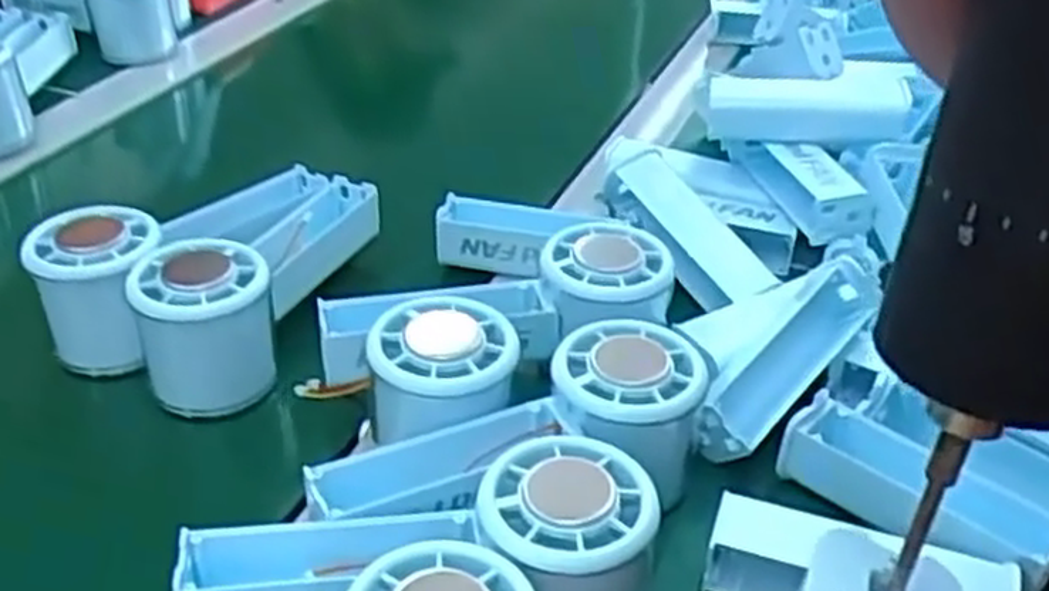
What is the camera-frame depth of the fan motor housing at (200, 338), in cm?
45.2
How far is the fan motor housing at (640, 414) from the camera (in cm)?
39.9
